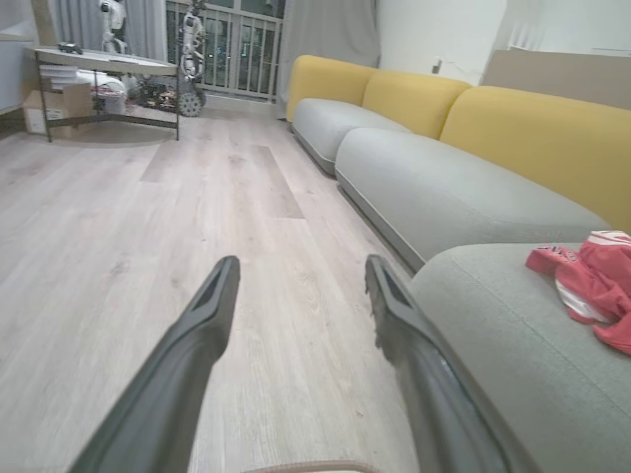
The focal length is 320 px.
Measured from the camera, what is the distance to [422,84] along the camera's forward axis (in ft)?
6.609

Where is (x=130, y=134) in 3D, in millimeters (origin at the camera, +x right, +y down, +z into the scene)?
(-1208, -668, 2039)

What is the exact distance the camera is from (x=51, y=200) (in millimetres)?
1161

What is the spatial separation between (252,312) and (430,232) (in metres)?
0.590

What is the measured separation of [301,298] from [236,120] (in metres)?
2.496

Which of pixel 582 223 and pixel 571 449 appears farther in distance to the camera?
pixel 582 223

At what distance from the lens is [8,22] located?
1.854m

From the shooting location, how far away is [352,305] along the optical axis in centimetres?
94.9

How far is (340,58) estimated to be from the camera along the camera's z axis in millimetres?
3205

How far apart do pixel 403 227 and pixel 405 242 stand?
53mm

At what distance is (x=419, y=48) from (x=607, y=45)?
4.339 feet

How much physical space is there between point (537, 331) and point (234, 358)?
22.77 inches

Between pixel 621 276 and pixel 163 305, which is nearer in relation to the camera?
pixel 621 276

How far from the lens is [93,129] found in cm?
200.0

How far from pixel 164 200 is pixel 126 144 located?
0.811 m

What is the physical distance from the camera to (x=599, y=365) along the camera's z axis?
1.278 ft

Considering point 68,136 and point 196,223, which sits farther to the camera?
point 68,136

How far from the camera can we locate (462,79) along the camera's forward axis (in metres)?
2.102

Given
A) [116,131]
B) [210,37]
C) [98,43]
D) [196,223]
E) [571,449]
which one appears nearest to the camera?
[571,449]

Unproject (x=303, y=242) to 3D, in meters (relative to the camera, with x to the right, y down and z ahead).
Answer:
(-0.048, 0.020, 1.227)

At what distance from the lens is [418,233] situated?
3.519 ft

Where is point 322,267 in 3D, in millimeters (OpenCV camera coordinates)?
(22, 103, 1096)

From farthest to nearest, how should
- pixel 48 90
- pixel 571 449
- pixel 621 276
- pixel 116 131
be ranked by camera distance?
pixel 116 131 > pixel 48 90 > pixel 621 276 > pixel 571 449
